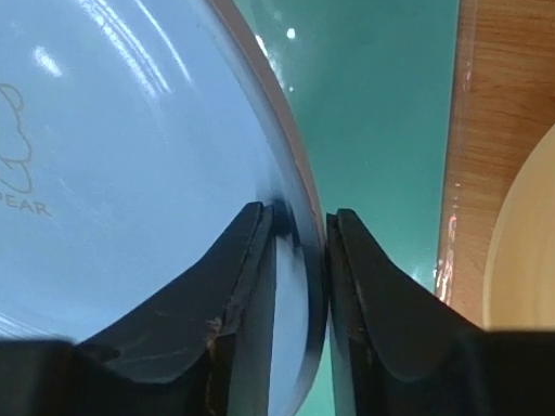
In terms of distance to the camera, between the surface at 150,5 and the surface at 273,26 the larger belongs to the surface at 273,26.
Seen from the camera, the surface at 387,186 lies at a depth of 0.298 meters.
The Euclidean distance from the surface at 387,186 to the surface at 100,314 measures 0.146 meters.
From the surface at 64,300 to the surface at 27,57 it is 0.074 meters.
